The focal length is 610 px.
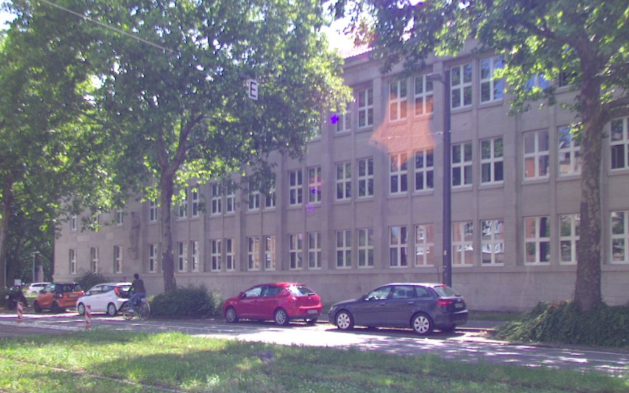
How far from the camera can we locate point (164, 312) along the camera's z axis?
2395cm

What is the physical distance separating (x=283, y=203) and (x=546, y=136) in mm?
14024

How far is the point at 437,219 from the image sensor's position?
28030mm

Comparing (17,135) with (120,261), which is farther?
(120,261)

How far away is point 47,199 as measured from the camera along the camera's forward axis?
26.4m

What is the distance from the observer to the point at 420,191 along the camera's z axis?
1151 inches

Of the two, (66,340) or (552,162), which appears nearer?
(66,340)

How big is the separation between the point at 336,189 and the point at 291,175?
3.49 meters

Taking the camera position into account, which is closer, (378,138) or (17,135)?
(17,135)

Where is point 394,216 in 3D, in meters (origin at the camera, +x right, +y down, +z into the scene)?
(3.87, 0.97, 29.87)

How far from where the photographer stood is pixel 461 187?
91.8 ft

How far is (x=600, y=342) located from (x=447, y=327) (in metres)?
3.80

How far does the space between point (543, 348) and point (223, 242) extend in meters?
25.8

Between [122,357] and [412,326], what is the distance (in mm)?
9106

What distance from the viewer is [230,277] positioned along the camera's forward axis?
3614 centimetres

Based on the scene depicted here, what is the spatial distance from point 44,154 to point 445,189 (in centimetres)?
1732

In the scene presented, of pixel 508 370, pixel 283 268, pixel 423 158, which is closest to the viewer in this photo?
pixel 508 370

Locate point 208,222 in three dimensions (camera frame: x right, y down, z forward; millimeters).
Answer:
(-6739, 1586, 38382)

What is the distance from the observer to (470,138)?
2789 centimetres

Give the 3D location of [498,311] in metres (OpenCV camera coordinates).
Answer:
(7.74, 4.73, 25.70)

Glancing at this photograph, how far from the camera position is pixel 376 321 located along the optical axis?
1742 centimetres

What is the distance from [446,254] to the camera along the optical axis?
73.1ft

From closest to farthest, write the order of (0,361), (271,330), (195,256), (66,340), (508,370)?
1. (508,370)
2. (0,361)
3. (66,340)
4. (271,330)
5. (195,256)
